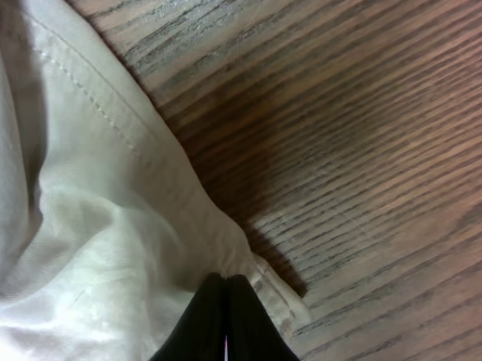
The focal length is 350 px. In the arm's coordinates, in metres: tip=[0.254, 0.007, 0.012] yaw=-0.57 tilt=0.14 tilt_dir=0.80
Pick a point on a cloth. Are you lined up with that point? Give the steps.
Cloth: at (58, 235)
Spot straight below the gripper: (222, 256)
Offset right in the picture ~ -0.051 m
Offset up in the picture ~ 0.008 m
Picture right, in the arm's axes = (cos(yaw), sin(yaw)) = (cos(-0.57), sin(-0.57)) = (0.842, -0.540)
Picture up, in the arm's axes = (-sin(yaw), cos(yaw)) = (0.540, 0.842)
Move = offset right * picture right + offset up * picture up = -0.051 * (0.842, -0.540) + 0.008 * (0.540, 0.842) = (-0.039, 0.034) m
New position = tip + move = (0.254, 0.007) + (-0.039, 0.034) = (0.215, 0.041) m
Distance to move = sqrt((-0.039)**2 + 0.034**2) = 0.052 m
Lined up (within 0.02 m)? 0.052 >= 0.02, so no
